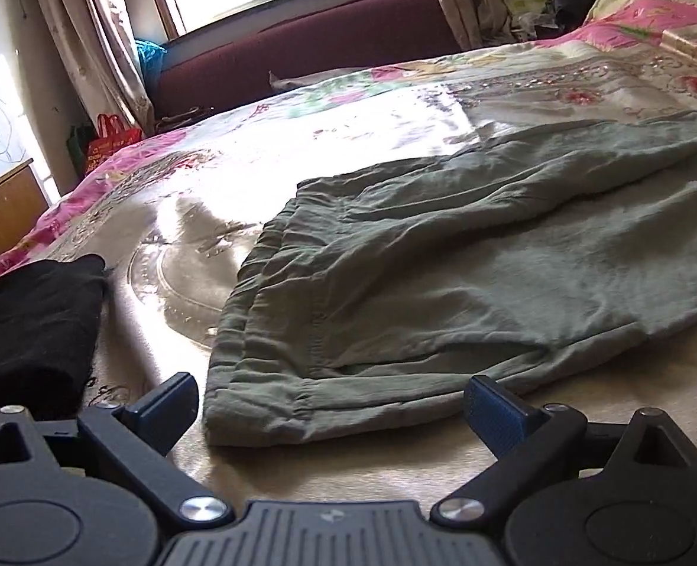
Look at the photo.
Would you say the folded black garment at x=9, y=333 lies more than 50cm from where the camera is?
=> no
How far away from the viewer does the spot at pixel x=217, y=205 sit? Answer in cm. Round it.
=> 49
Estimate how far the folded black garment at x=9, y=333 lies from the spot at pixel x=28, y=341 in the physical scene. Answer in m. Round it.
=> 0.05
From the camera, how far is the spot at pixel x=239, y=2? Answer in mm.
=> 2124
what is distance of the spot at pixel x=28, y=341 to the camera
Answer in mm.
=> 277
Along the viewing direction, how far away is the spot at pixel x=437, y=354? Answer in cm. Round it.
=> 21
